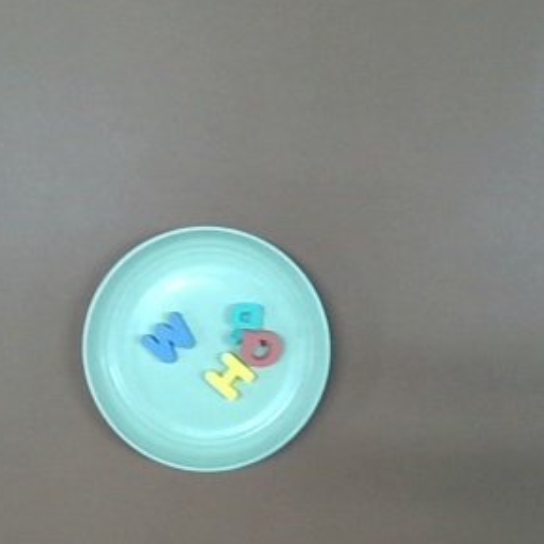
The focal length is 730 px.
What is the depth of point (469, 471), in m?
0.628
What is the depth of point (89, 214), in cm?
60.6
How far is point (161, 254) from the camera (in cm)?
59.8
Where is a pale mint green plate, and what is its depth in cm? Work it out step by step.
Location: (197, 272)
Edges: (84, 349), (329, 349)
Apparent size = 329 - 84 = 245 px
Physical size ≈ 20.0 cm
Distance from the camera = focal length · physical size / apparent size = 730 · 20.0 / 245 = 59.6 cm
